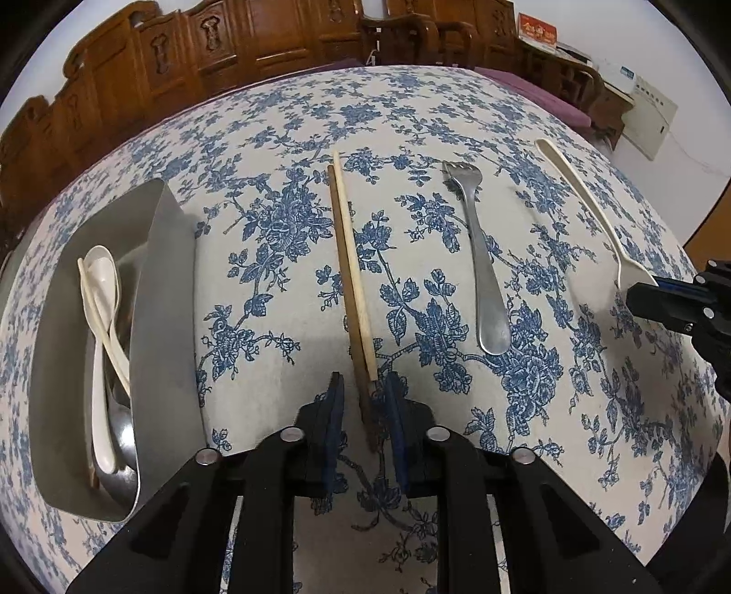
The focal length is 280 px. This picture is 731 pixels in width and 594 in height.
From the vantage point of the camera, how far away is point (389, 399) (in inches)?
4.09

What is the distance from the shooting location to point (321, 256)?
16.8 centimetres

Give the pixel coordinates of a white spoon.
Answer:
[103, 274]

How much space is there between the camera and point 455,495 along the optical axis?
5.5cm

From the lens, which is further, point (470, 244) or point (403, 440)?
point (470, 244)

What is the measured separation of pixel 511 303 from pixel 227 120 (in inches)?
16.49

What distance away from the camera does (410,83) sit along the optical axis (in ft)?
1.129

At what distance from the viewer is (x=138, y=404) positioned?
0.248 ft

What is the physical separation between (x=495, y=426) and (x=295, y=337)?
111 millimetres

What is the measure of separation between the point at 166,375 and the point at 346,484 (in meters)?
0.096

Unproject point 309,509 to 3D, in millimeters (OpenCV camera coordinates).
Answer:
(-25, 90, 102)

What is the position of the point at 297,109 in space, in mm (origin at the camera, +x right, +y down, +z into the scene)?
(-88, -263, 292)

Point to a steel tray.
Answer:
(174, 284)

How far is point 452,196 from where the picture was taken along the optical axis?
0.194 m

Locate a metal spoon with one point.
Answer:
(122, 438)

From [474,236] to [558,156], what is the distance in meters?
0.084

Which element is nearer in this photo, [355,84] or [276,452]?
[276,452]

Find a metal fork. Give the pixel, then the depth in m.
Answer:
[480, 255], 0.164 m

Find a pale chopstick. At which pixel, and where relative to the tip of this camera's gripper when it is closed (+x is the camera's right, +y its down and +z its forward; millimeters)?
(354,274), offset (-6, -55, 26)

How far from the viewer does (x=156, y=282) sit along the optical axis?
0.113 meters

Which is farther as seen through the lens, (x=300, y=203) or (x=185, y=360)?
(x=300, y=203)

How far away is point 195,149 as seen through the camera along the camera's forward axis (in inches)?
10.37
